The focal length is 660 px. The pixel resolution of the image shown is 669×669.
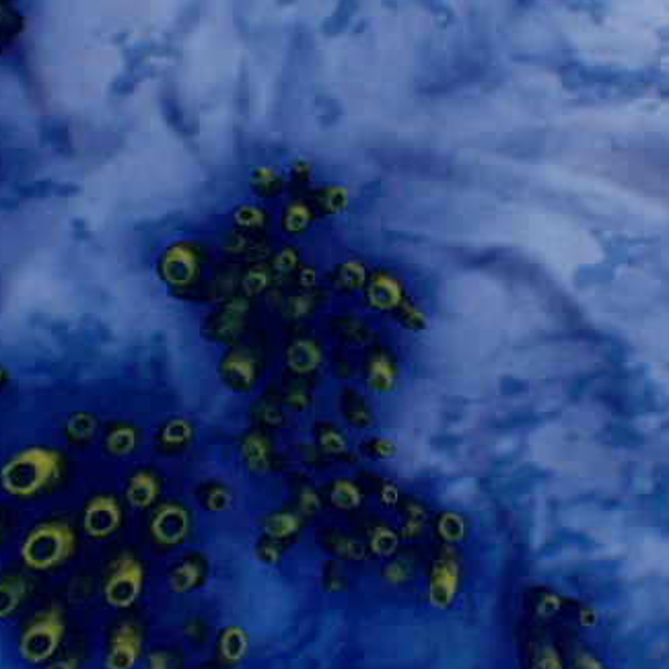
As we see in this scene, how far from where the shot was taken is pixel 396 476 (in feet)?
12.3

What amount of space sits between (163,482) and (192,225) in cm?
136

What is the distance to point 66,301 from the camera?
12.2 feet

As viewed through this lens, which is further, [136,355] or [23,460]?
[136,355]

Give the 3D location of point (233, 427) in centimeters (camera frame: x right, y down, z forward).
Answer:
(-55, 49, 381)

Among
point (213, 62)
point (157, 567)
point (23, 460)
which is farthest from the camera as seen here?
point (157, 567)

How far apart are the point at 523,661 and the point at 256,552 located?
4.90 ft

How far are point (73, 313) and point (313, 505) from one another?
5.50 feet

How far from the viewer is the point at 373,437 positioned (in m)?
3.79

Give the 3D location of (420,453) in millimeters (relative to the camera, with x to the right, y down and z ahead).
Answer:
(492, 640, 3724)

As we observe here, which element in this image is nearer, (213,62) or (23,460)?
(23,460)

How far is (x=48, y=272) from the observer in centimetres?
368

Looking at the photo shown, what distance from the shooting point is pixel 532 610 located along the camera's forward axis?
3.50 meters

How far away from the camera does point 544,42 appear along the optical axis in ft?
11.7

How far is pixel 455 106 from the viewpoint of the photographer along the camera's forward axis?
11.7 ft

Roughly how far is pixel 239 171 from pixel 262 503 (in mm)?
1834

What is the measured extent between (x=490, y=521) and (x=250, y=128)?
252 cm

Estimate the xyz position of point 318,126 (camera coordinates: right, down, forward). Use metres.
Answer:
(-0.08, -1.17, 3.56)

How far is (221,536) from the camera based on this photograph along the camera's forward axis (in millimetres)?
3779

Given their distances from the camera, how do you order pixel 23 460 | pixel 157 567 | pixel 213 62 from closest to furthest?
1. pixel 23 460
2. pixel 213 62
3. pixel 157 567

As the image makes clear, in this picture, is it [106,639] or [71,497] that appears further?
[71,497]

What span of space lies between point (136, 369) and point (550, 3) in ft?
10.4

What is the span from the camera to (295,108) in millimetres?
3544
